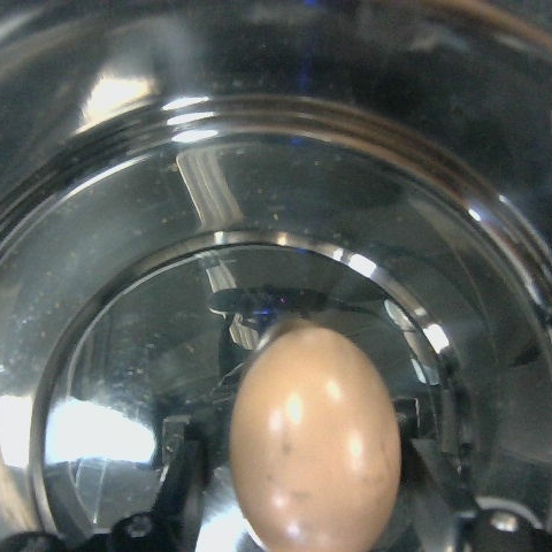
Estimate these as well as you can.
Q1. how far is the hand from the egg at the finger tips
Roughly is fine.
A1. 0.03 m.

